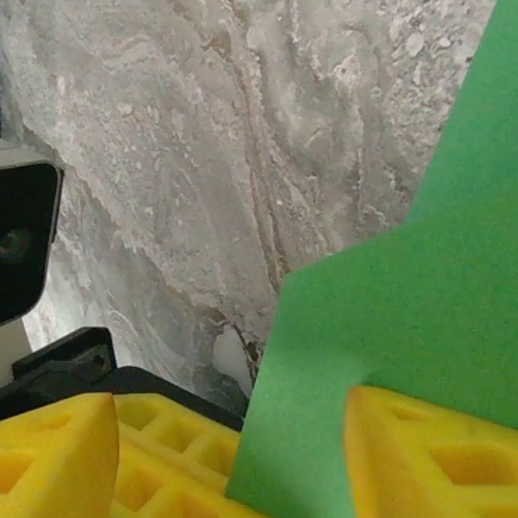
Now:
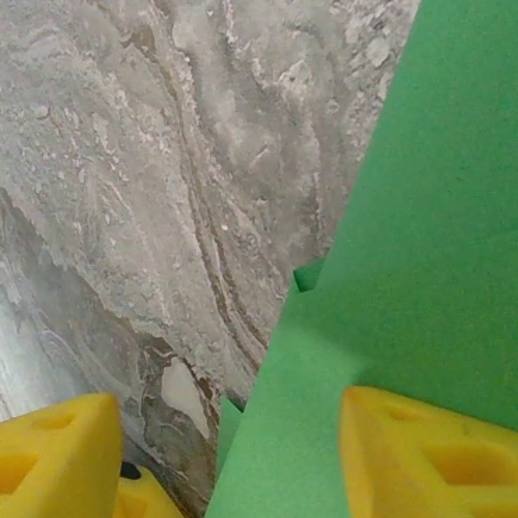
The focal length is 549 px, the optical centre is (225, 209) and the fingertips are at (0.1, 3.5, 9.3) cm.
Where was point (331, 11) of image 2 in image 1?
[378, 13]
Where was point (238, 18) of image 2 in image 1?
[302, 22]
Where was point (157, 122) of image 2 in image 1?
[228, 113]
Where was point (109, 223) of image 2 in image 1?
[179, 206]
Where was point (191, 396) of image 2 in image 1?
[238, 361]
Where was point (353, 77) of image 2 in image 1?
[393, 66]
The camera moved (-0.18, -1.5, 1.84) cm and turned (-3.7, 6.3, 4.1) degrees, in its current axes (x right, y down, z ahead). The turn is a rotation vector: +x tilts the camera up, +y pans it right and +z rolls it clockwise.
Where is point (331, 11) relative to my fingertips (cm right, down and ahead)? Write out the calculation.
Match in image 1: (378, 13)
Lens distortion: small
Without the rotation = (378, 13) rotated by (3.7, -6.3, -4.1) degrees = (302, -31)
Parallax in y = -31 − 11 = -42 px
Pixels from centre = -31 − 209 = -240 px
Depth = (focal length × move down − pixels from centre × move ahead) ÷ parallax = (549 × (-1.5) − (-240) × 1.84) ÷ (-42) = (-823.5 − (-441.6)) ÷ (-42) = -381.9 ÷ (-42) = 9.1 cm
Right of the camera = (x − centre x) × depth ÷ focal length = (331 − 225) × 9.1 ÷ 549 = 1.8 cm
Down from the camera = (y − centre y) × depth ÷ focal length = (11 − 209) × 9.1 ÷ 549 = -3.3 cm
Offset = (right, down, depth) − fingertips = (1.8, -3.3, 9.1) − (0.1, 3.5, 9.3) = (1.7, -6.8, -0.2) cm
Between the fingers? no
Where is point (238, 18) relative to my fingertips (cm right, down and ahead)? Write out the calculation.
Match in image 1: (302, 22)
Lens distortion: small
Without the rotation = (302, 22) rotated by (3.7, -6.3, -4.1) degrees = (227, -20)
Parallax in y = -20 − 18 = -38 px
Pixels from centre = -20 − 209 = -229 px
Depth = (focal length × move down − pixels from centre × move ahead) ÷ parallax = (549 × (-1.5) − (-229) × 1.84) ÷ (-38) = (-823.5 − (-421.36)) ÷ (-38) = -402.14 ÷ (-38) = 10.6 cm
Right of the camera = (x − centre x) × depth ÷ focal length = (238 − 225) × 10.6 ÷ 549 = 0.3 cm
Down from the camera = (y − centre y) × depth ÷ focal length = (18 − 209) × 10.6 ÷ 549 = -3.7 cm
Offset = (right, down, depth) − fingertips = (0.3, -3.7, 10.6) − (0.1, 3.5, 9.3) = (0.2, -7.2, 1.3) cm
Between the fingers? no
